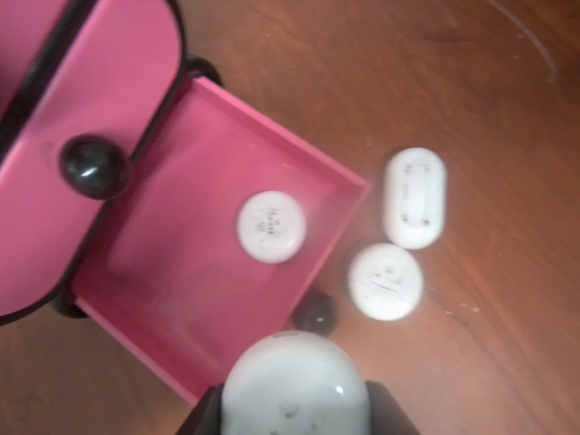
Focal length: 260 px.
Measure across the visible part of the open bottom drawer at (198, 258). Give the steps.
Physical span: about 18.0 cm
Opposite edges: (136, 356), (283, 128)
Span in pixels = sqrt((283 - 136)^2 + (356 - 128)^2) = 271 px
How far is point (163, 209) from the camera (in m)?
0.229
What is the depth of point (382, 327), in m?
0.197
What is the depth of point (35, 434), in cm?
22.9
